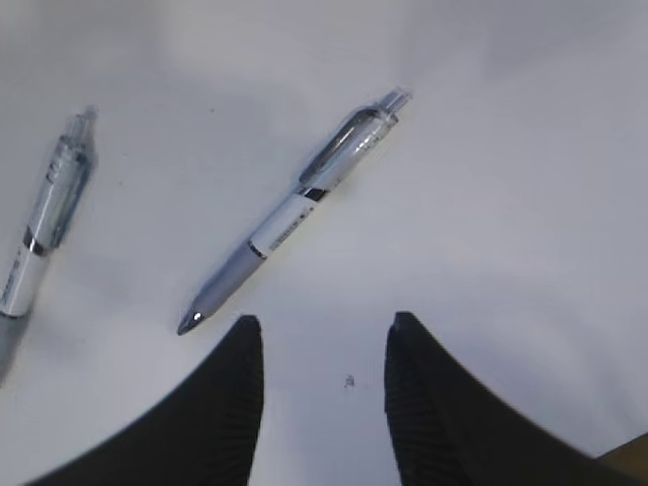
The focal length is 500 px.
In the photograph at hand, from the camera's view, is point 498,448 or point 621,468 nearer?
point 498,448

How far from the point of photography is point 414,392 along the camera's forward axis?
0.09 meters

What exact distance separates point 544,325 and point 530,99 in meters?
0.10

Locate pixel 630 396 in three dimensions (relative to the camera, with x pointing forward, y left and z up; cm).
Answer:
(24.3, -14.8, -8.4)

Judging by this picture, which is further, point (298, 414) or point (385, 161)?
point (298, 414)

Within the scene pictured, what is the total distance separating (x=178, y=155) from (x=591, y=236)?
0.19 m

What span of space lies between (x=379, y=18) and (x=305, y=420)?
0.623ft

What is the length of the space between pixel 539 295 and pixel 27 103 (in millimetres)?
245

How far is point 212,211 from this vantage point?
226mm

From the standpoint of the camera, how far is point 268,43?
0.698ft

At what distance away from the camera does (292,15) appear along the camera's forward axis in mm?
211

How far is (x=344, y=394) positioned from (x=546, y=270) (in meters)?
0.11

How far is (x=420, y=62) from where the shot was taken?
0.21 meters

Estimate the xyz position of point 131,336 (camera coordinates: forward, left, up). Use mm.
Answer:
(238, 93, -54)

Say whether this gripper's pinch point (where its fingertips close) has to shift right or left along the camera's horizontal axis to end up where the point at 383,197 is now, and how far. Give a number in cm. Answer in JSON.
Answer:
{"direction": "right", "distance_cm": 2.7}

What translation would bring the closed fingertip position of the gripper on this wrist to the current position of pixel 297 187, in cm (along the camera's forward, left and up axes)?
(10.0, 1.2, 4.1)

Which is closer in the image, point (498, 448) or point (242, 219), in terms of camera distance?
point (498, 448)

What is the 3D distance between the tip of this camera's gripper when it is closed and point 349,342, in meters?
0.12

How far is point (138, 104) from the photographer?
0.714 feet

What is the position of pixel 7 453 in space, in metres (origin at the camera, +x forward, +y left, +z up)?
(0.250, 0.160, -0.115)

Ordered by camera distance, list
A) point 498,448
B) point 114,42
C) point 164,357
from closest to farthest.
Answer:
point 498,448 → point 114,42 → point 164,357

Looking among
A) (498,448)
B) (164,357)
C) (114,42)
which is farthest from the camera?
(164,357)

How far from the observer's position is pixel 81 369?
0.24 m

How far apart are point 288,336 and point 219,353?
0.14 metres

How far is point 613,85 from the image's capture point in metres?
0.21

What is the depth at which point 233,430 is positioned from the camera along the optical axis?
88mm

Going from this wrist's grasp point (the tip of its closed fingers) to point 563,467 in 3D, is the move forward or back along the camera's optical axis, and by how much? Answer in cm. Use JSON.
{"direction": "back", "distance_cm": 5.9}
